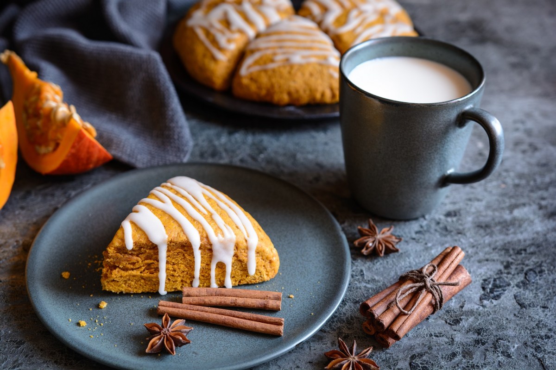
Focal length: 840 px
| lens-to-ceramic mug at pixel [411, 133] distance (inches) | 21.9 |
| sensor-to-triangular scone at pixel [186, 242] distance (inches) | 20.9 |
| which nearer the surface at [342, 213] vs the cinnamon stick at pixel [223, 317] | cinnamon stick at pixel [223, 317] |
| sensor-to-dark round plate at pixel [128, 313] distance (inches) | 20.4 |
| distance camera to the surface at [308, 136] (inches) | 27.3 |
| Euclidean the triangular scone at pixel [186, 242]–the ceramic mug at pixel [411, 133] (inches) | 6.4 |
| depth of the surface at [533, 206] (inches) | 24.6 |
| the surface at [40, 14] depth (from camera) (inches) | 29.4 |
